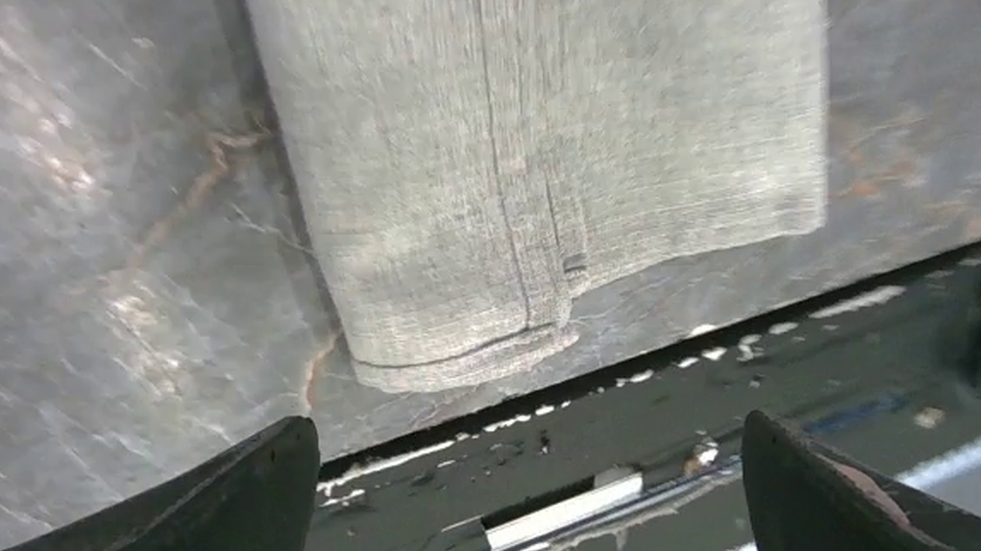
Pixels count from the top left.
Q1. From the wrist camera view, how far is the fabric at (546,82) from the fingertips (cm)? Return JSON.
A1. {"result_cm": 12.0}

